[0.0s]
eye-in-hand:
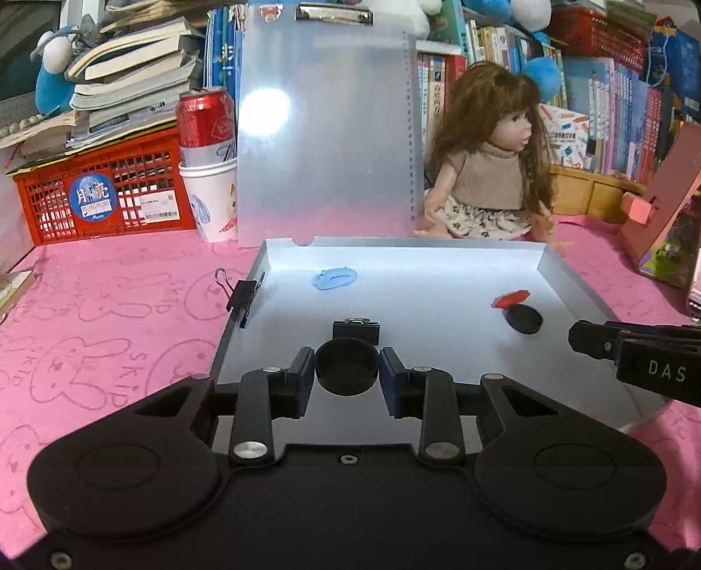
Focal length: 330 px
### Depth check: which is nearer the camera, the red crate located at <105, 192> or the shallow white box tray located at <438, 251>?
The closer one is the shallow white box tray.

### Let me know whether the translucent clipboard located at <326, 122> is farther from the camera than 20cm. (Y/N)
Y

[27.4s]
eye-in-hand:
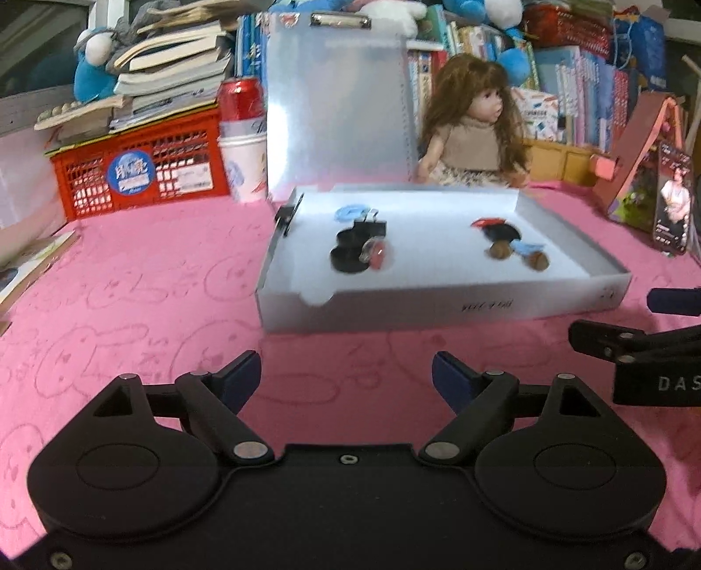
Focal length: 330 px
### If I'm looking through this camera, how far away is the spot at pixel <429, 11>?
It's 43.3cm away.

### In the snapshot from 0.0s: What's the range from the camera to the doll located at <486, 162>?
Around 35.4cm.

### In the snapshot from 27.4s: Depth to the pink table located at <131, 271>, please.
That's 28.2cm.

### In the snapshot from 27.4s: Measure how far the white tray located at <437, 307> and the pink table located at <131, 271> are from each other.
29.1cm or so.

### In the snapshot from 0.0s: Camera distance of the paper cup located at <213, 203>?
Estimated at 34.6cm.

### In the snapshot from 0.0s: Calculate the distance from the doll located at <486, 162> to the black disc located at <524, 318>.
That's roughly 20.7cm.

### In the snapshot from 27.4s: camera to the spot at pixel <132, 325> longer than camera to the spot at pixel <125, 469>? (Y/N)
Y

